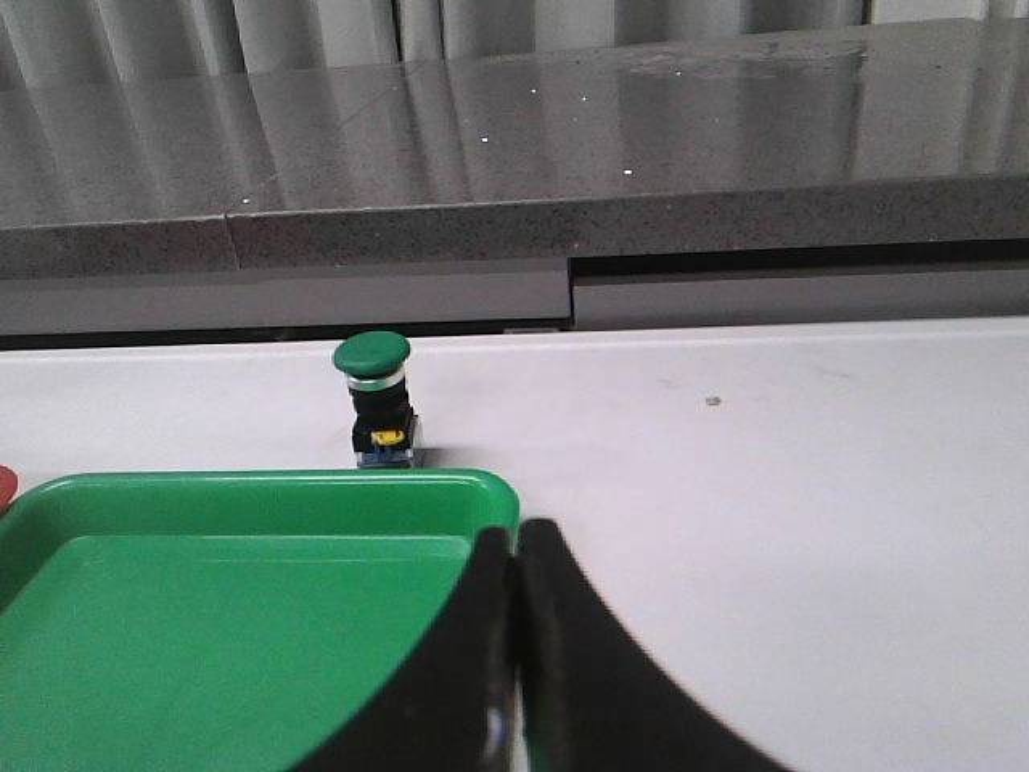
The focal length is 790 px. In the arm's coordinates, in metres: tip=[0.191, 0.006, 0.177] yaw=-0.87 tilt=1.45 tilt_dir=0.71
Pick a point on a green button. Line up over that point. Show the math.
Green button: at (370, 354)
Spot straight below the gripper: below the image
Error right in the image ≈ -0.079 m
Error up in the image ≈ 0.258 m
Image right, in the arm's axes = (cos(yaw), sin(yaw)) = (cos(-0.87), sin(-0.87)) = (0.645, -0.764)
Image up, in the arm's axes = (-sin(yaw), cos(yaw)) = (0.764, 0.645)
Move = error right × image right + error up × image up = -0.079 × (0.645, -0.764) + 0.258 × (0.764, 0.645) = (0.146, 0.227) m
Target = tip + move = (0.191, 0.006) + (0.146, 0.227) = (0.337, 0.233) m
Distance to move = √(0.146² + 0.227²) = 0.270 m
Lined up to begin with (within 0.02 m)? 0.270 ≥ 0.02, so no
